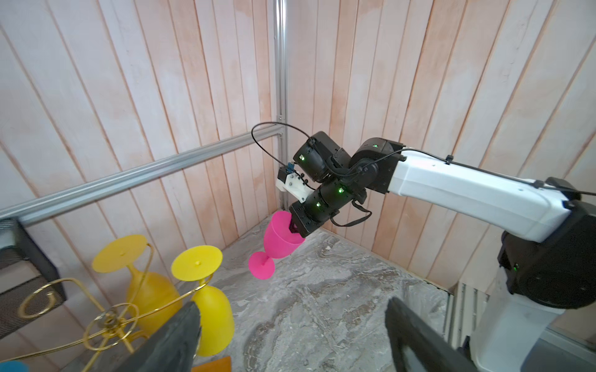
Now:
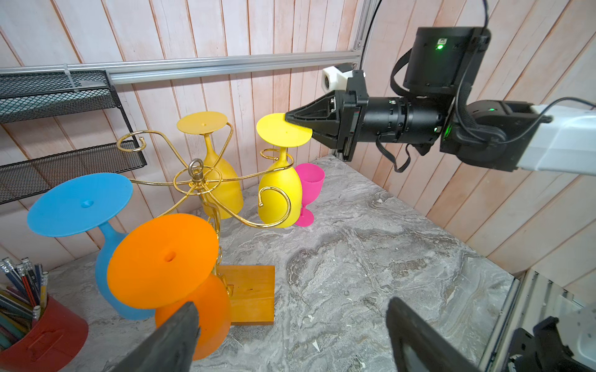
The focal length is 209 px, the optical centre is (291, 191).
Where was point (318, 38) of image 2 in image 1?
[242, 122]
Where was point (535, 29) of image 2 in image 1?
[398, 103]
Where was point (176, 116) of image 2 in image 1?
[105, 226]
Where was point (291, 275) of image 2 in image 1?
[249, 360]
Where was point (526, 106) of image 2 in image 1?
moved
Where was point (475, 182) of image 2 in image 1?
[398, 217]
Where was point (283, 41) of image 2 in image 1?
[208, 133]
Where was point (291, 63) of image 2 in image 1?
[220, 150]
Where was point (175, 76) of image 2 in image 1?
[100, 196]
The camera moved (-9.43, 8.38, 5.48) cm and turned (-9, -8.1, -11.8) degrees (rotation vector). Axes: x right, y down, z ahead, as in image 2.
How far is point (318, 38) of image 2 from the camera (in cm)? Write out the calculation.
Same point in image 1: (242, 122)
Lens distortion: small, but non-square pixels can throw off triangulation
Estimated depth ~ 65.9 cm
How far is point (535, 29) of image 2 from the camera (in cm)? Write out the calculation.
Same point in image 1: (398, 103)
Lens distortion: small, but non-square pixels can throw off triangulation
Estimated depth ~ 46.5 cm
